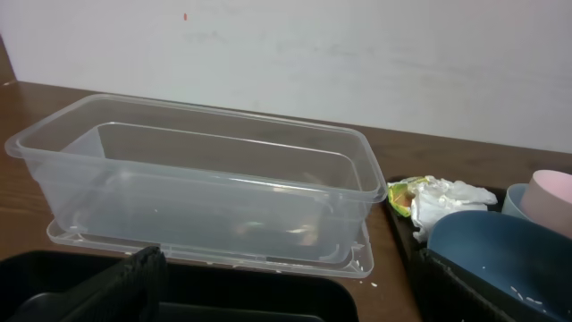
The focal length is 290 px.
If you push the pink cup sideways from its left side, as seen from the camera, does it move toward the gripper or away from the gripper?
away from the gripper

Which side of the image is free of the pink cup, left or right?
left

